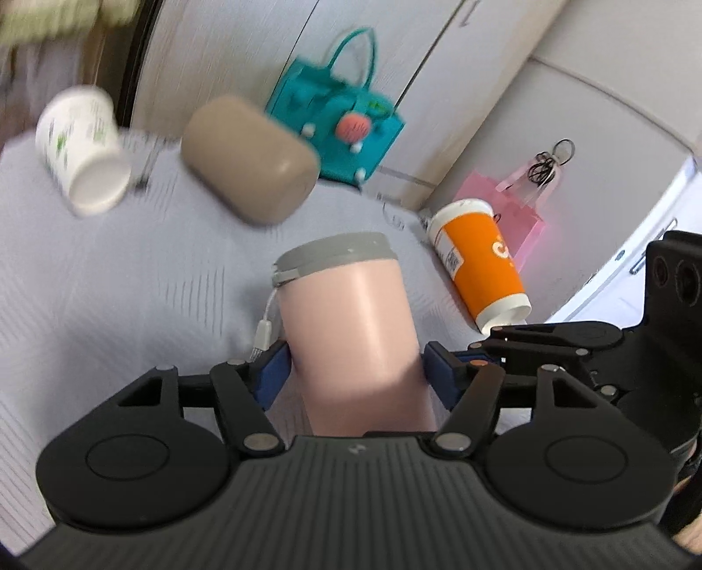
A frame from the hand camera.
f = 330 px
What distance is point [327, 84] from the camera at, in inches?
27.4 inches, roughly.
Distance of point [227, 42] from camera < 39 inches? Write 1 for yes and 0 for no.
1
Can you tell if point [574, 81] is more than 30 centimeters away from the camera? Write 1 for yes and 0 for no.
1
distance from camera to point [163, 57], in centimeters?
About 54.3 centimeters from the camera.
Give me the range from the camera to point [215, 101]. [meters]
Its depth is about 0.223 meters.
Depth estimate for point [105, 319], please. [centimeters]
I'd estimate 13.7 centimeters.
